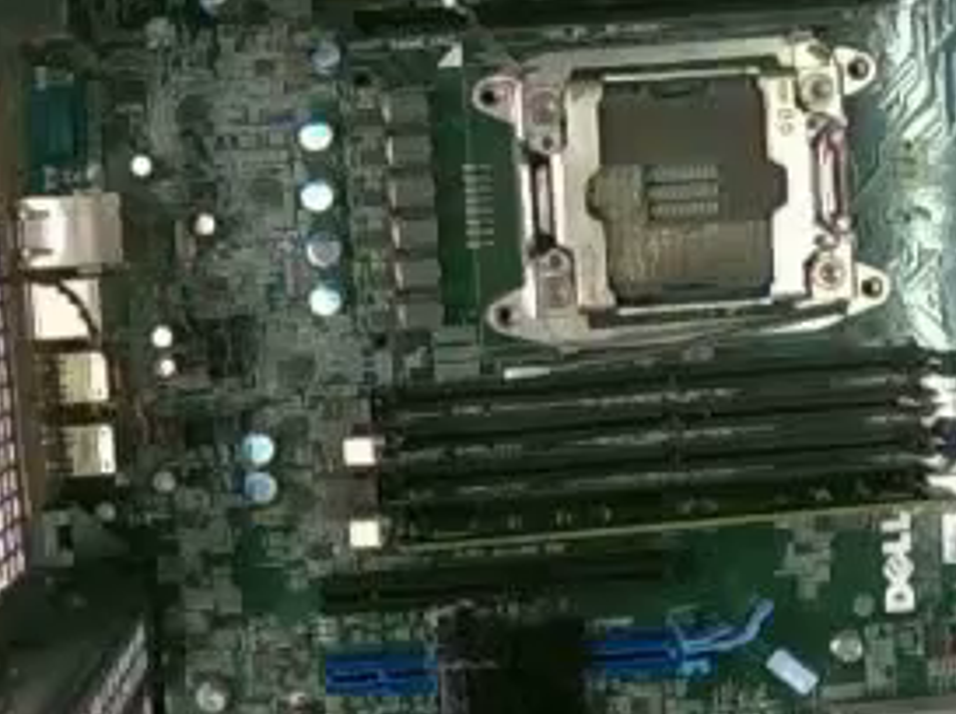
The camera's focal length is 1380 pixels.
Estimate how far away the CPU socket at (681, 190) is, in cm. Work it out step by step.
True size ≈ 8.1 cm
Edges: (522, 201), (844, 180)
Size in pixels = √((844 − 522)² + (201 − 180)²) = 323 px
Depth = focal length × true size ÷ size in pixels = 1380 × 8.1 ÷ 323 = 34.6 cm
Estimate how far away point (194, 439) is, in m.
0.348
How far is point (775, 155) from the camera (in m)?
0.345
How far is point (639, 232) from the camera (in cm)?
34.5
